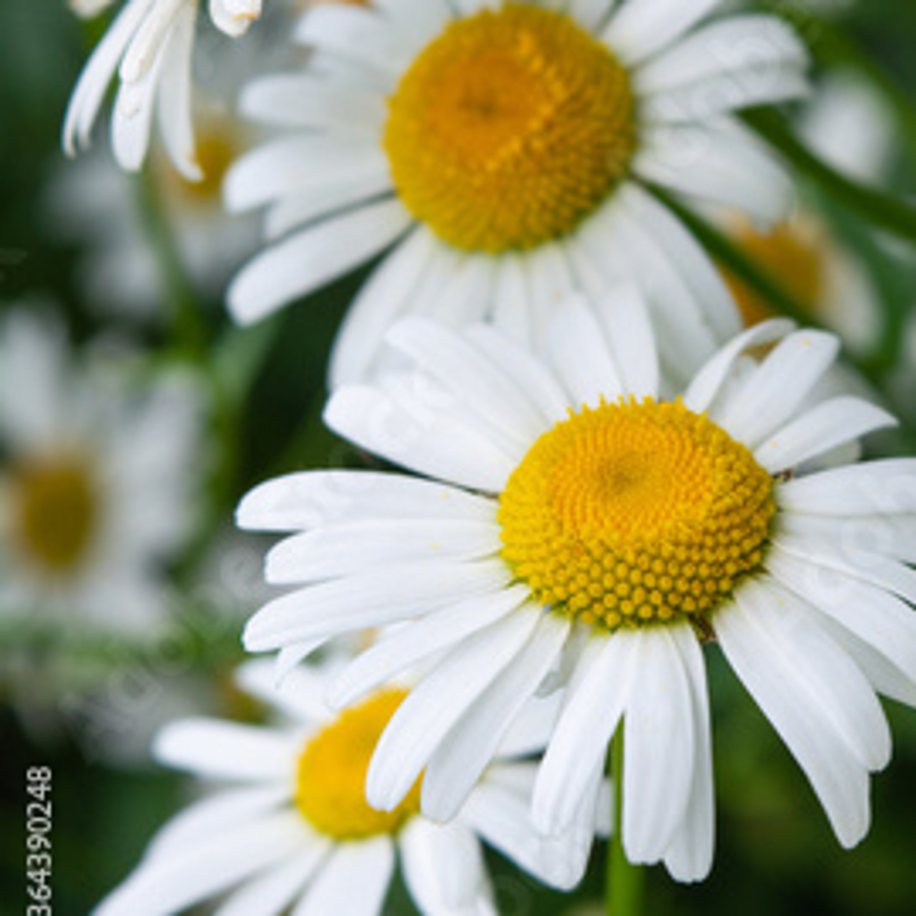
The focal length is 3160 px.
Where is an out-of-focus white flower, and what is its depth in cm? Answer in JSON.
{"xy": [323, 853], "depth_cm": 23.5}
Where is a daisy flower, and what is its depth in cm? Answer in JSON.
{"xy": [619, 568], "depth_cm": 21.1}
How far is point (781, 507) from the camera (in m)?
0.217
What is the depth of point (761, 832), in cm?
34.0
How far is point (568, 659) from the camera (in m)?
0.211
